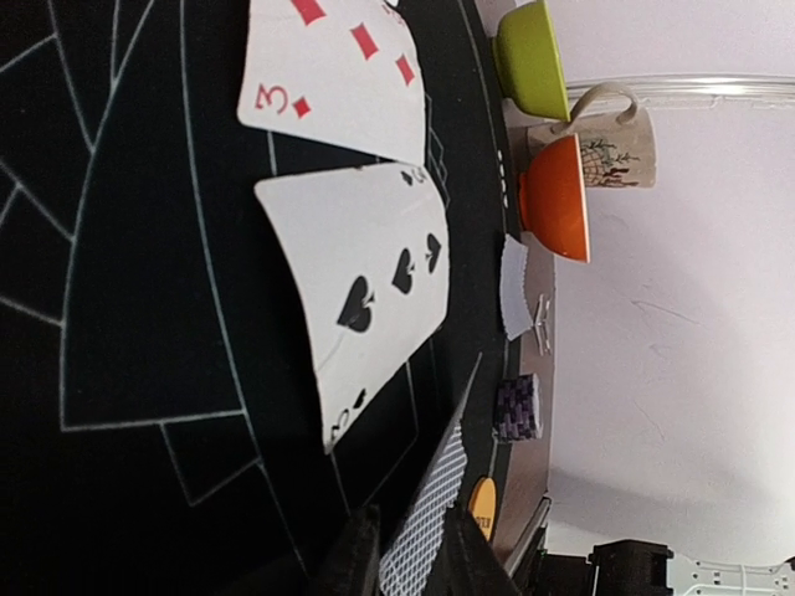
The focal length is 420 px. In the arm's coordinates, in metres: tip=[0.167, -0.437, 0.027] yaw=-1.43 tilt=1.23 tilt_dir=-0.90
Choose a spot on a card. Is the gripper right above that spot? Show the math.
Card: pixel (332, 75)
Going straight down, the gripper lands at: (354, 512)
Gap right in the picture: about -0.019 m
Gap up in the picture: about 0.108 m
Picture right, in the arm's axes = (cos(yaw), sin(yaw)) = (cos(-1.43), sin(-1.43)) = (0.140, -0.990)
Picture up, in the arm's axes = (-sin(yaw), cos(yaw)) = (0.990, 0.140)
Move = gap right * picture right + gap up * picture up = -0.019 * (0.140, -0.990) + 0.108 * (0.990, 0.140) = (0.104, 0.034) m
Goal = tip + move = (0.167, -0.437) + (0.104, 0.034) = (0.271, -0.403) m
Distance to move = sqrt(0.104^2 + 0.034^2) = 0.109 m
Lined up (within 0.02 m)? 0.109 >= 0.02, so no
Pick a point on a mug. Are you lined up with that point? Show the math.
Mug: pixel (616, 139)
Going straight down, the gripper lands at: (354, 512)
Gap right in the picture: about 0.330 m
Gap up in the picture: about 0.245 m
Picture right, in the arm's axes = (cos(yaw), sin(yaw)) = (cos(-1.43), sin(-1.43)) = (0.140, -0.990)
Picture up, in the arm's axes = (-sin(yaw), cos(yaw)) = (0.990, 0.140)
Move = gap right * picture right + gap up * picture up = 0.330 * (0.140, -0.990) + 0.245 * (0.990, 0.140) = (0.289, -0.292) m
Goal = tip + move = (0.167, -0.437) + (0.289, -0.292) = (0.456, -0.729) m
Distance to move = sqrt(0.289^2 + (-0.292)^2) = 0.411 m
Lined up (within 0.02 m)? 0.411 >= 0.02, so no
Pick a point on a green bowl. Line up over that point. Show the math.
Green bowl: pixel (526, 52)
Going straight down, the gripper lands at: (354, 512)
Gap right in the picture: about 0.181 m
Gap up in the picture: about 0.257 m
Picture right, in the arm's axes = (cos(yaw), sin(yaw)) = (cos(-1.43), sin(-1.43)) = (0.140, -0.990)
Picture up, in the arm's axes = (-sin(yaw), cos(yaw)) = (0.990, 0.140)
Move = gap right * picture right + gap up * picture up = 0.181 * (0.140, -0.990) + 0.257 * (0.990, 0.140) = (0.280, -0.143) m
Goal = tip + move = (0.167, -0.437) + (0.280, -0.143) = (0.447, -0.580) m
Distance to move = sqrt(0.280^2 + (-0.143)^2) = 0.314 m
Already lined up (within 0.02 m)? 0.314 >= 0.02, so no
